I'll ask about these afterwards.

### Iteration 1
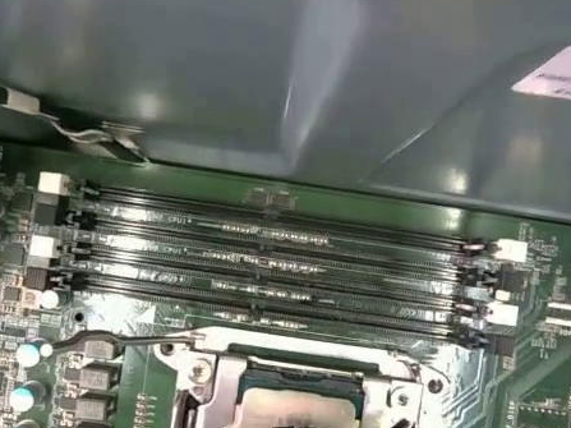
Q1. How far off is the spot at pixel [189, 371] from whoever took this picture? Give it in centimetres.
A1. Roughly 16.5 cm

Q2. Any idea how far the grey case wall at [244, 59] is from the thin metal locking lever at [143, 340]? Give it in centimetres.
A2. Roughly 11.5 cm

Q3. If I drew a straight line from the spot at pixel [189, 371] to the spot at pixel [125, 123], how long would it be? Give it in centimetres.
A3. Roughly 8.2 cm

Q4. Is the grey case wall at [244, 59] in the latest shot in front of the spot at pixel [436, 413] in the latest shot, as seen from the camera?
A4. Yes

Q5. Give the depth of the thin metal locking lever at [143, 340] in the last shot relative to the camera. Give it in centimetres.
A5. Roughly 17.0 cm


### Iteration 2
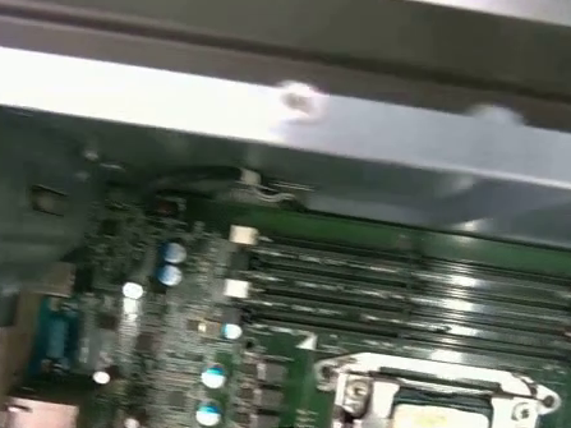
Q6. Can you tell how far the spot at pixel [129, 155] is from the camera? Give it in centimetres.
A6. Roughly 14.3 cm


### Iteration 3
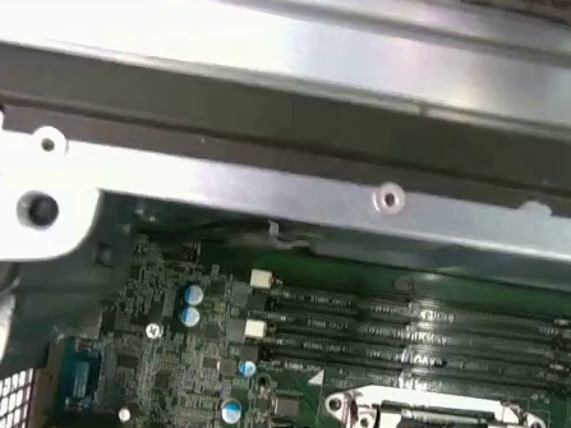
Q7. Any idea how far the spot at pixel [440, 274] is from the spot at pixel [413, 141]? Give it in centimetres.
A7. Roughly 16.6 cm

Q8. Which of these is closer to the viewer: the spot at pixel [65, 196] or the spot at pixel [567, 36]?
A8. The spot at pixel [65, 196]

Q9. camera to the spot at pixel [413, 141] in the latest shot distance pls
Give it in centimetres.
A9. Roughly 7.7 cm

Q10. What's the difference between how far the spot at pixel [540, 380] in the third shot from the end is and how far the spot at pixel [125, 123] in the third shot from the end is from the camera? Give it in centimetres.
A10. Roughly 3.0 cm

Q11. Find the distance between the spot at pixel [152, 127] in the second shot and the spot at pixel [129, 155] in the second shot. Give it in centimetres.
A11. Roughly 8.7 cm

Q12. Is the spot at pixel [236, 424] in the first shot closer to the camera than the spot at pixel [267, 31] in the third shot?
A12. Yes

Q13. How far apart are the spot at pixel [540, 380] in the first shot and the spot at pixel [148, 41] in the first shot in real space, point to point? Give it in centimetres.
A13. Roughly 17.0 cm

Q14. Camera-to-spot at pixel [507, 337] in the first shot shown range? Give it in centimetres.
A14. Roughly 16.1 cm

